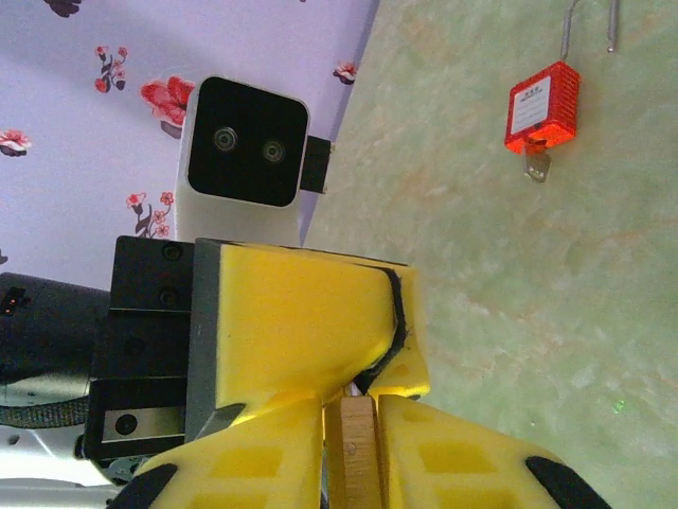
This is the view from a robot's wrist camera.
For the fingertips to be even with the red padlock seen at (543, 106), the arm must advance 19.5 centimetres.
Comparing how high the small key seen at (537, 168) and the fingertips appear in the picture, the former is higher.
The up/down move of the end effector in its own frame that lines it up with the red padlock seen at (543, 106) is 5.0 centimetres up.
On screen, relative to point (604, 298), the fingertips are lower.
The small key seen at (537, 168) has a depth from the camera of 25.5 centimetres.
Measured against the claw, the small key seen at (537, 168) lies right.
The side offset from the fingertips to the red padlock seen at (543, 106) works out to 12.1 centimetres to the right.
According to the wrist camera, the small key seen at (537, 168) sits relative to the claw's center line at 1.4 centimetres up.
